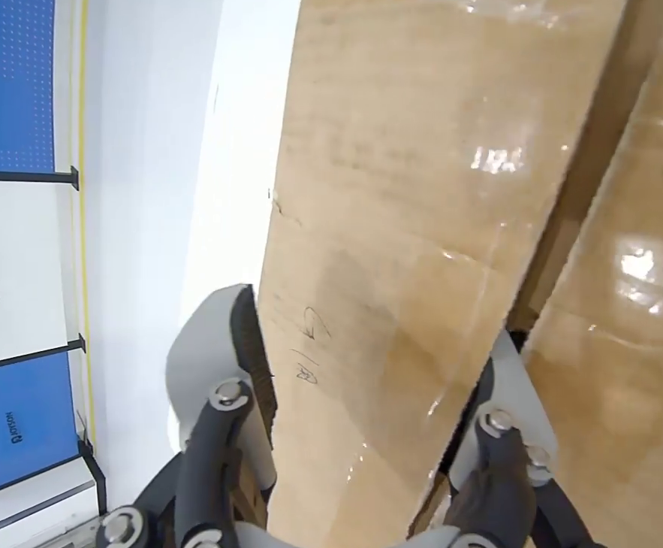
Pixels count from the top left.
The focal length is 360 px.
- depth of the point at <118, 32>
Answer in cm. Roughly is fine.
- 188 centimetres
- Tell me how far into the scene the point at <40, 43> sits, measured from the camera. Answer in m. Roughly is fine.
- 2.11 metres
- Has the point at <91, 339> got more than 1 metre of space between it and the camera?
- yes
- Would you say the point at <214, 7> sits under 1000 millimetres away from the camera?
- no
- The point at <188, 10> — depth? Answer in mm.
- 1515 millimetres
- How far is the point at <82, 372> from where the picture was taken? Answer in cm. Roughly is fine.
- 312 centimetres
